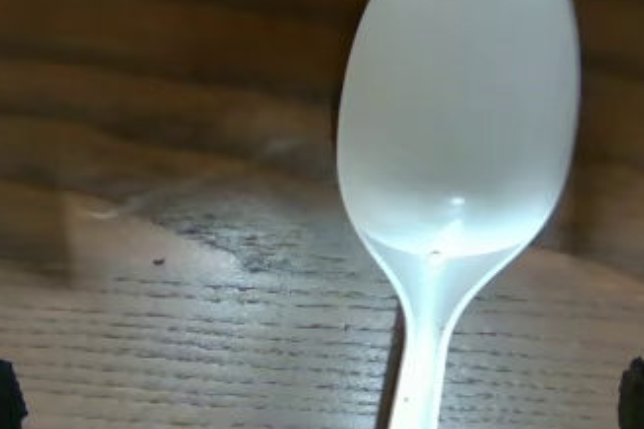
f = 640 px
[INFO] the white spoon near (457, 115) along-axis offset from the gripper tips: 2.5 centimeters
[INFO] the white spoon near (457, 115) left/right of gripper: right
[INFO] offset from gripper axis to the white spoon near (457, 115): right by 2.4 centimeters / up by 3.5 centimeters
